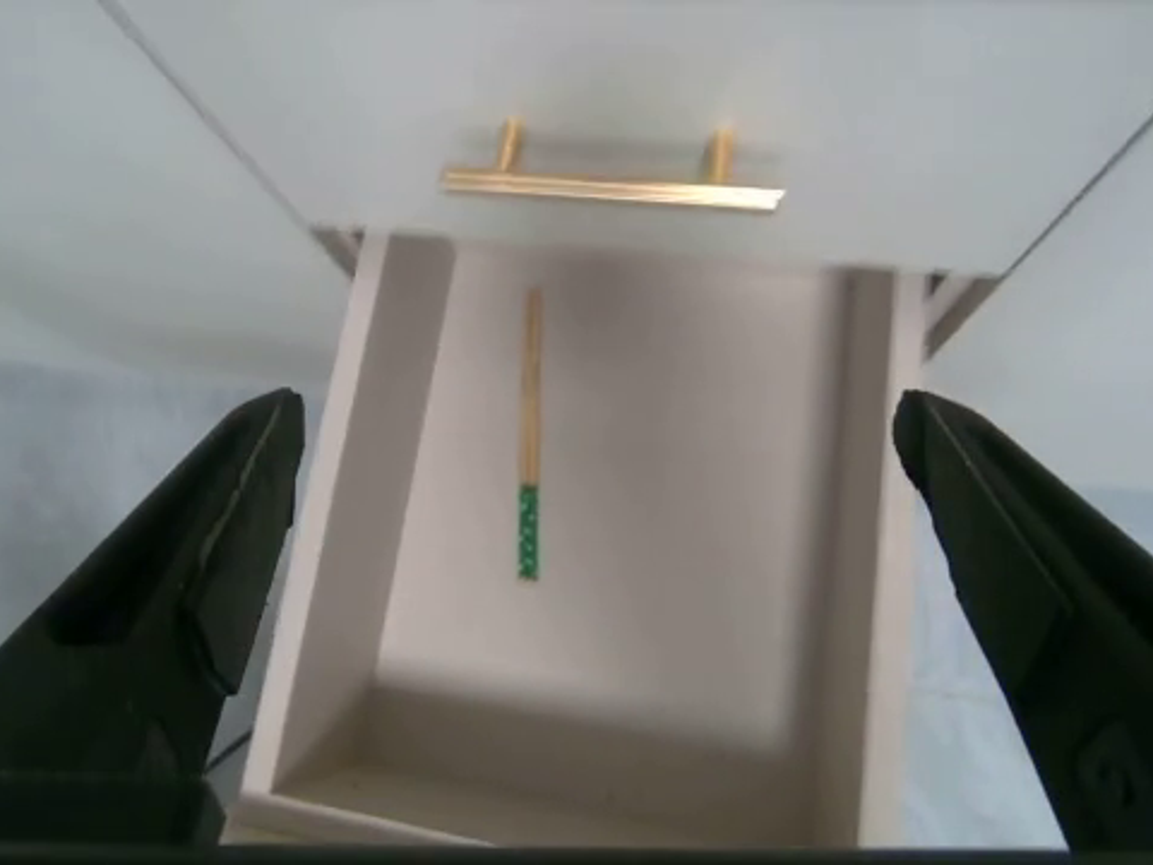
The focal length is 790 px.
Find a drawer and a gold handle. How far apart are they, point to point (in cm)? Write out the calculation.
Drawer: pixel (930, 116), depth ≈ 30.2 cm
Gold handle: pixel (488, 181), depth ≈ 36.6 cm
Difference in the image plane ≈ 17.5 cm
Depth difference = 36.6 − 30.2 = 6.4 cm
Straight-line distance = √(difference in the image plane² + depth difference²) = √(17.5² + 6.4²) = 18.6 cm
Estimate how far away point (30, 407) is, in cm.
110.5
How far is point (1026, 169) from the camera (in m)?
0.327
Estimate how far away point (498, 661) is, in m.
0.586
